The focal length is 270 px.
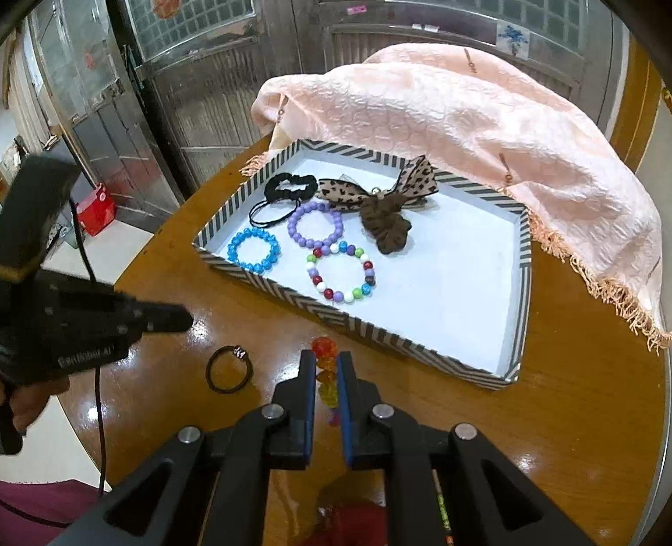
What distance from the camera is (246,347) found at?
0.743 ft

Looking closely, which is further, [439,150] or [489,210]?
[439,150]

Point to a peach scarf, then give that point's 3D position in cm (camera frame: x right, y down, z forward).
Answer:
(465, 122), at (18.8, -21.9, 31.0)

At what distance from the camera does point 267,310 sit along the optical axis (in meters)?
0.248

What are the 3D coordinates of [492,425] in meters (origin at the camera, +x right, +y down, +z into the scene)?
(0.134, 0.124, 0.170)

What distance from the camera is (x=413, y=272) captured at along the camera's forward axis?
260 millimetres

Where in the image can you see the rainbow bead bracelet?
[325, 363]

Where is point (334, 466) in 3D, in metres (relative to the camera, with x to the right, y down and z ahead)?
(0.001, 0.145, 0.164)

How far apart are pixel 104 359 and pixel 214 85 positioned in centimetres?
100.9

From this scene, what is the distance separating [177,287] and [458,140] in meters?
0.407

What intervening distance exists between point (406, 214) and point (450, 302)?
4.74 inches

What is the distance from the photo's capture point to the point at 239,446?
0.056 m

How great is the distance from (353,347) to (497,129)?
37.0 cm

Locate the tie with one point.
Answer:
[228,374]

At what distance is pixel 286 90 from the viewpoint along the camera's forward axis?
14.74 inches

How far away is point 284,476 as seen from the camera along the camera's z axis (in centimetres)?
15.9

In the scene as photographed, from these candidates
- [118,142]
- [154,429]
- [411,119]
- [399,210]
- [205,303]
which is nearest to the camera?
[154,429]

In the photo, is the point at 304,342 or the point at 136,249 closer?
the point at 304,342

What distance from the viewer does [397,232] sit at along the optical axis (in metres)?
0.265

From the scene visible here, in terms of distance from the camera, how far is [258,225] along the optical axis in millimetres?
309
